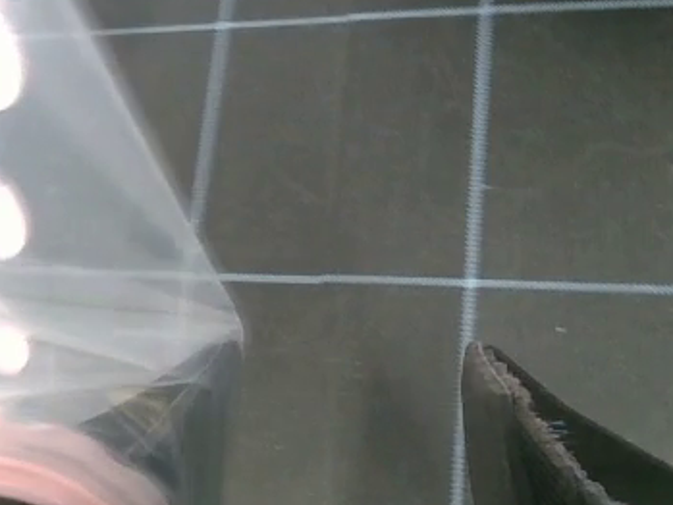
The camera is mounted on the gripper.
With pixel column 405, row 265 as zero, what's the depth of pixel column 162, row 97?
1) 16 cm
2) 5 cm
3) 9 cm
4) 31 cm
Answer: 2)
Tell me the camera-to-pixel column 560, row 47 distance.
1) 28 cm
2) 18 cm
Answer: 1)
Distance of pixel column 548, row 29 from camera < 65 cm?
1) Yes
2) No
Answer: 1)
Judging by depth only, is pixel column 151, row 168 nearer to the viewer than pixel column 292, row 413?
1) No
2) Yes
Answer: 1)
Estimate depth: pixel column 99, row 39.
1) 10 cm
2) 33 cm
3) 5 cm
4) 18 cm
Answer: 2)
